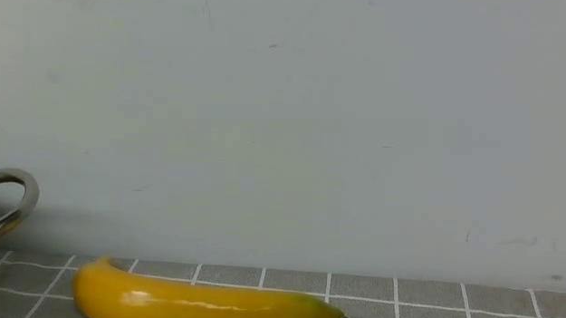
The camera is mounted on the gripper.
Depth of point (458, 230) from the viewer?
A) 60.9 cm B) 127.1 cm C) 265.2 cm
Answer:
A)
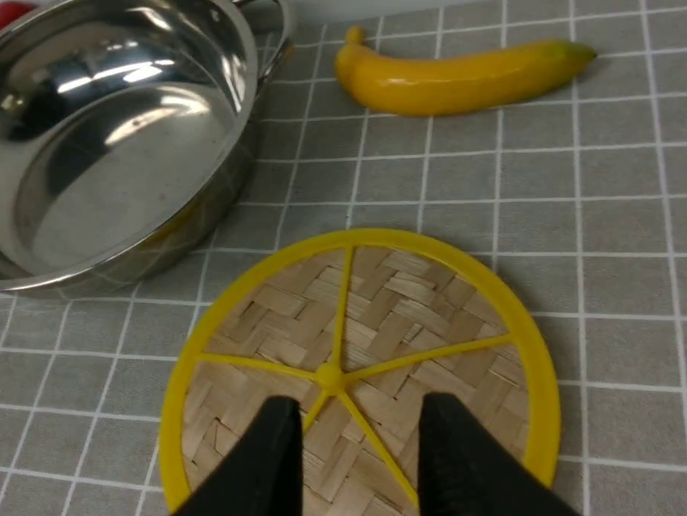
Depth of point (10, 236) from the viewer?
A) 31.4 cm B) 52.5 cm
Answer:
B)
